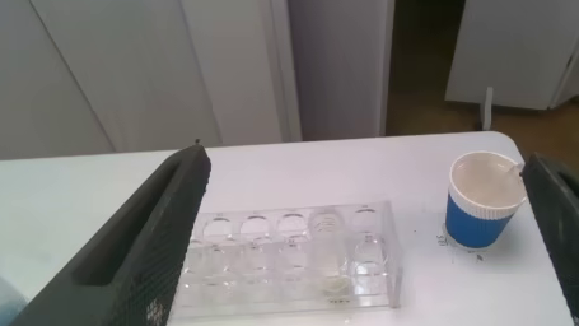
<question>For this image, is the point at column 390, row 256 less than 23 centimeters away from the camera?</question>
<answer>No</answer>
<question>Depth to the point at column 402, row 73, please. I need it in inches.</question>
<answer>Depth: 73 inches.</answer>
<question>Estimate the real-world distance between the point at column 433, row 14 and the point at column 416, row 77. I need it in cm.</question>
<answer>Straight line: 56 centimeters.</answer>
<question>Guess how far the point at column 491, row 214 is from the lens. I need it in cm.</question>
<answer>Estimated at 37 centimeters.</answer>
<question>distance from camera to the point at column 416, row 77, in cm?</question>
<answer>It's roughly 183 centimeters from the lens.</answer>
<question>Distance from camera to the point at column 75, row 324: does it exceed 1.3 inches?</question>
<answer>Yes</answer>
